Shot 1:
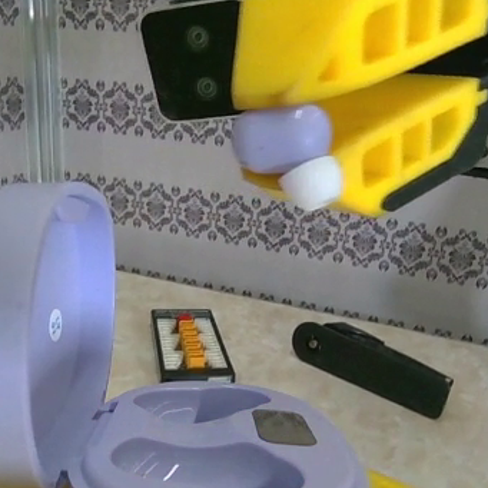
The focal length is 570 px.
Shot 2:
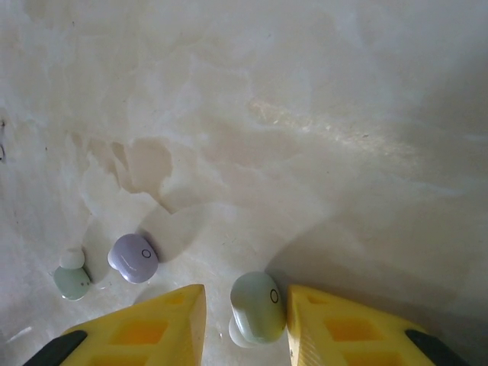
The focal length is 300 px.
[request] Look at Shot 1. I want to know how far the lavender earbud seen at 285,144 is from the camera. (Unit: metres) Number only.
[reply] 0.117
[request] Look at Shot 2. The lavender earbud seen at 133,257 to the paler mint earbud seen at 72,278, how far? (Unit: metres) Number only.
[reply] 0.064
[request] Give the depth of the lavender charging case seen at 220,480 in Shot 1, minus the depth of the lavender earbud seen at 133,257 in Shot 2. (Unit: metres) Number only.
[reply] -0.046
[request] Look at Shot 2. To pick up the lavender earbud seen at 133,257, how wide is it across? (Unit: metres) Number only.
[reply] 0.021
